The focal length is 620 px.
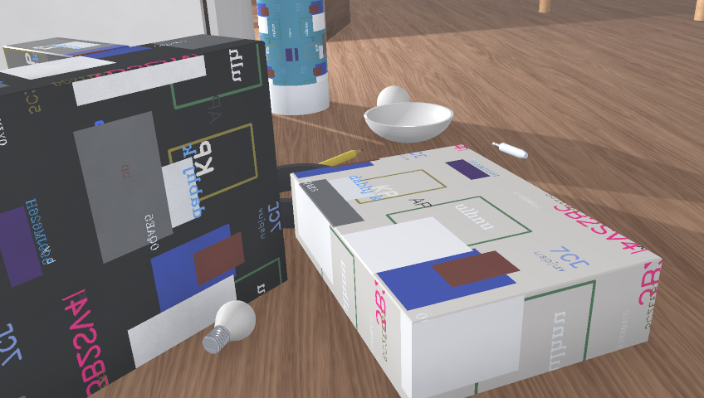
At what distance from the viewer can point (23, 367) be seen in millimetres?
305

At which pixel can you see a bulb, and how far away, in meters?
(230, 325), 0.364 meters

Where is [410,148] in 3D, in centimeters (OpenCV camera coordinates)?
(6.5, -5.6, 69.1)

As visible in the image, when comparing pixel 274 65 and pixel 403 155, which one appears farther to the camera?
pixel 274 65

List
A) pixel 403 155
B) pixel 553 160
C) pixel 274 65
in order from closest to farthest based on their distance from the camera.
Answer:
pixel 403 155
pixel 553 160
pixel 274 65

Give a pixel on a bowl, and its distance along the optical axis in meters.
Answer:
(408,118), 0.761 meters

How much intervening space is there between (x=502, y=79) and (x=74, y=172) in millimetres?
790

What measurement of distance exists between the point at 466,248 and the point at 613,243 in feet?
0.275

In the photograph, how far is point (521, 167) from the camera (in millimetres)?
626

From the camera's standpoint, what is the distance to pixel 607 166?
0.618m

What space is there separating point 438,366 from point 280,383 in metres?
0.091

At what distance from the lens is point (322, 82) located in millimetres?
839

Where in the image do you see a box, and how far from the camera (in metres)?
(469,270), 0.335 metres

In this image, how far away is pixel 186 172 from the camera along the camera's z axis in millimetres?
352

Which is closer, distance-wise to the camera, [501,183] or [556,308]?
[556,308]

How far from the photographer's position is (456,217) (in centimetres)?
39.6

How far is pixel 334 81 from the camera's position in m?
1.009

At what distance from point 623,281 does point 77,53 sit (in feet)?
1.130

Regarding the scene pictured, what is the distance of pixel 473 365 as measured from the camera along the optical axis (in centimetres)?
31.8

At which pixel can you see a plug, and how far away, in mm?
[511,150], 653 mm

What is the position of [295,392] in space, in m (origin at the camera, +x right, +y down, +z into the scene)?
(-0.030, 0.104, 0.334)
